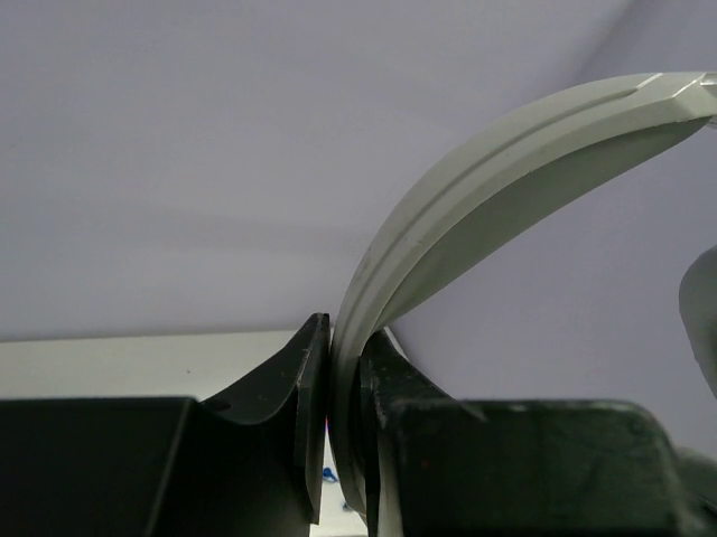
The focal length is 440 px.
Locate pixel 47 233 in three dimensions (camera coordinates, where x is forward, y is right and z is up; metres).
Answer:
(0.595, -0.431, 0.057)

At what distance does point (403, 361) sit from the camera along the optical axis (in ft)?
0.328

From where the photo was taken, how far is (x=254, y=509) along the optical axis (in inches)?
2.34

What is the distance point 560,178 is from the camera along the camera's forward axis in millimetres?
114

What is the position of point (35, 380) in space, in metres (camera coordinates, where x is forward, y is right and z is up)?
(0.666, -0.502, -0.163)

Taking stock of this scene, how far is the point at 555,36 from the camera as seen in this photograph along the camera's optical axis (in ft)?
2.435

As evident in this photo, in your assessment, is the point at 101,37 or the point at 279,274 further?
the point at 279,274

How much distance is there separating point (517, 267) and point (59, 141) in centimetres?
81.9

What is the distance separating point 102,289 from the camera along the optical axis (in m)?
0.705

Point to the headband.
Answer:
[471, 213]

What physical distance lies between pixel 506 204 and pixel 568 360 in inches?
32.67

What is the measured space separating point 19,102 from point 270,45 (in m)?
0.287

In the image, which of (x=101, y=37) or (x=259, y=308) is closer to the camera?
(x=101, y=37)

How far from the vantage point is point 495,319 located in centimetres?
96.9

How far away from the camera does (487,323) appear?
98.4 centimetres

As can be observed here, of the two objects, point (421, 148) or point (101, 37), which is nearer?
point (101, 37)

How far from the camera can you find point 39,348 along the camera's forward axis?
2.316 ft

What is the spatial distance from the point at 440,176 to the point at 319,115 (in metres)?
0.600
